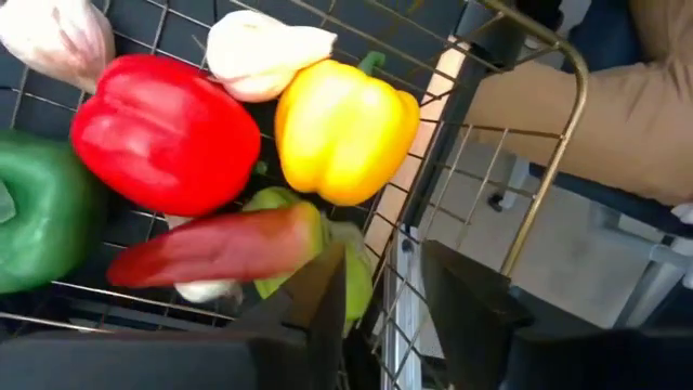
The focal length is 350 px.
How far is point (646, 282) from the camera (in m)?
1.411
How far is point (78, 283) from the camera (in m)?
0.235
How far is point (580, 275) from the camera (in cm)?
142.0
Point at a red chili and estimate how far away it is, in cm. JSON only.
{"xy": [211, 248], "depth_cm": 18.3}
